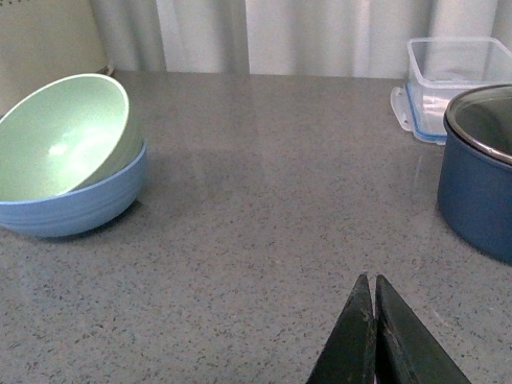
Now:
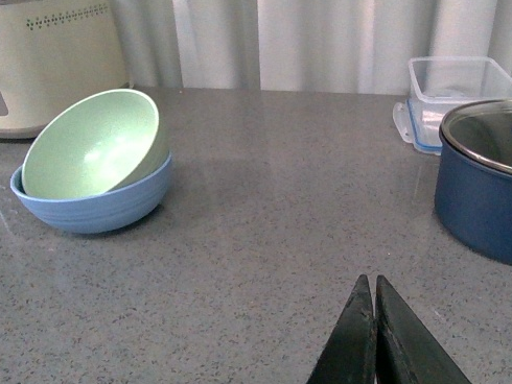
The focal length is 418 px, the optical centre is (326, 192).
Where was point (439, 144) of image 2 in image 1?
[442, 133]
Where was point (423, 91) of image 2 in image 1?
[423, 74]
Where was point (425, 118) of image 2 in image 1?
[426, 104]
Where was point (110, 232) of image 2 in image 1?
[79, 234]
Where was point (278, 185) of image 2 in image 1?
[266, 178]
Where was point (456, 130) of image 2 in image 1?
[462, 119]
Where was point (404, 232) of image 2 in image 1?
[405, 231]
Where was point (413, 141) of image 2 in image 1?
[412, 129]
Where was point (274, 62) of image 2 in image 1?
[263, 43]
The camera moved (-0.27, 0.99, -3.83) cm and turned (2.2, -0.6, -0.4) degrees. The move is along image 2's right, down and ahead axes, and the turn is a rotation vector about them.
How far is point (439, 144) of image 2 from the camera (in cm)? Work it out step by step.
Match in image 1: (442, 133)
Lens distortion: small
Corrected for the turn = (442, 133) rotated by (-2.2, 0.6, 0.4) degrees = (447, 150)
Disparity in x = 447 - 439 = 8 px, too small to triangulate
Depth ~ 52.6 cm
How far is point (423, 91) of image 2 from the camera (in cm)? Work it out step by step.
Match in image 1: (423, 74)
Lens distortion: small
Corrected for the turn = (423, 74) rotated by (-2.2, 0.6, 0.4) degrees = (427, 92)
Disparity in x = 427 - 423 = 4 px, too small to triangulate
Depth ~ 70.7 cm
